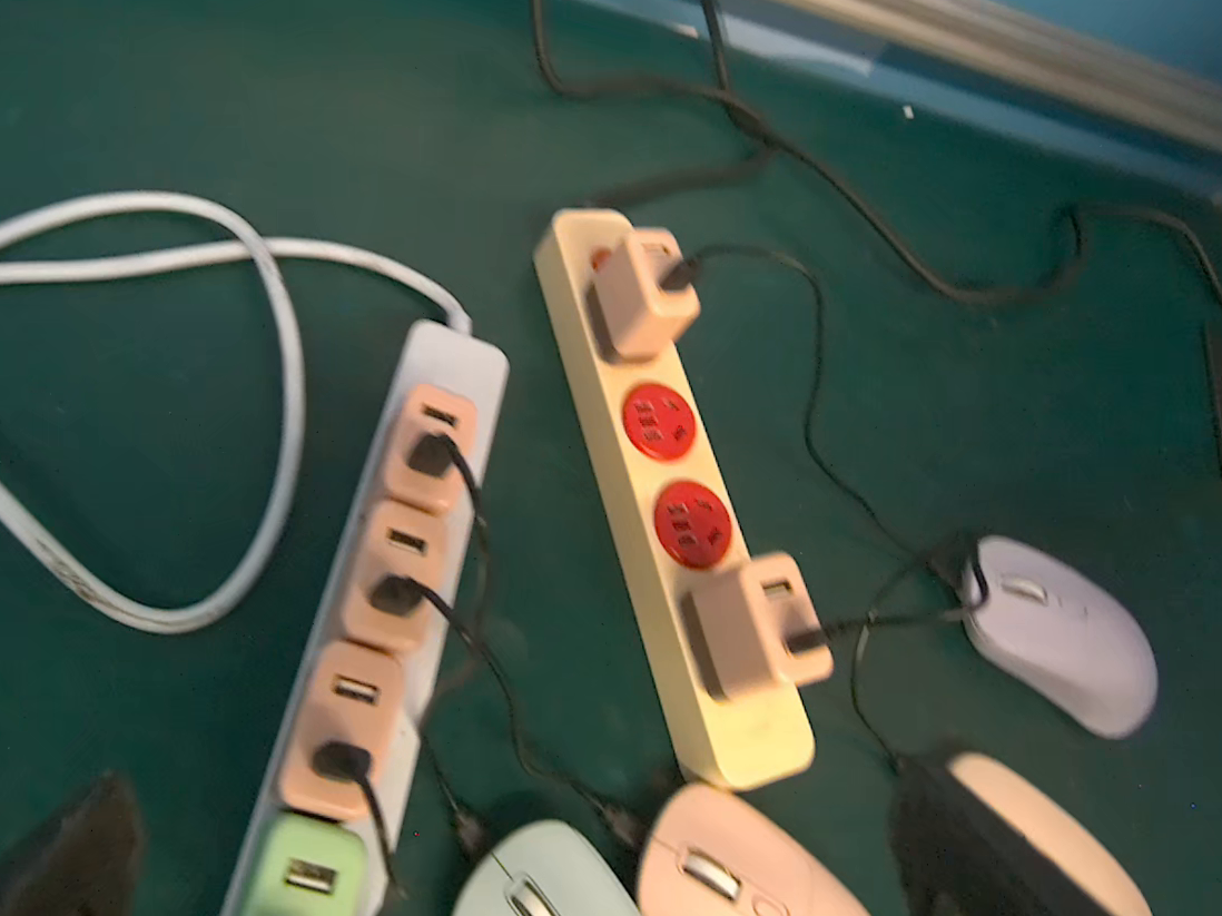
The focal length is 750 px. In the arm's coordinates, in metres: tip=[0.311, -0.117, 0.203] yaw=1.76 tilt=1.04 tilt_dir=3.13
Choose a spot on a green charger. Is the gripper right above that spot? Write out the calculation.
Green charger: at (299, 890)
Spot straight below the gripper: (364, 801)
Error right in the picture ≈ -0.014 m
Error up in the picture ≈ -0.018 m
Picture right, in the arm's axes = (cos(yaw), sin(yaw)) = (cos(1.76), sin(1.76)) = (-0.188, 0.982)
Picture up, in the arm's axes = (-sin(yaw), cos(yaw)) = (-0.982, -0.188)
Move = error right · picture right + error up · picture up = -0.014 · (-0.188, 0.982) + (-0.018) · (-0.982, -0.188) = (0.020, -0.010) m
New position = tip + move = (0.311, -0.117) + (0.020, -0.010) = (0.331, -0.127) m
Length of the move = √(0.020² + (-0.010)²) = 0.022 m
Lined up (within 0.02 m)? 0.022 ≥ 0.02, so no
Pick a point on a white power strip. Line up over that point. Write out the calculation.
White power strip: at (449, 362)
Spot straight below the gripper: (364, 801)
Error right in the picture ≈ 0.027 m
Error up in the picture ≈ 0.148 m
Picture right, in the arm's axes = (cos(yaw), sin(yaw)) = (cos(1.76), sin(1.76)) = (-0.188, 0.982)
Picture up, in the arm's axes = (-sin(yaw), cos(yaw)) = (-0.982, -0.188)
Move = error right · picture right + error up · picture up = 0.027 · (-0.188, 0.982) + 0.148 · (-0.982, -0.188) = (-0.150, -0.001) m
New position = tip + move = (0.311, -0.117) + (-0.150, -0.001) = (0.161, -0.118) m
Length of the move = √((-0.150)² + (-0.001)²) = 0.150 m
Lined up before the move (within 0.02 m)? 0.150 ≥ 0.02, so no
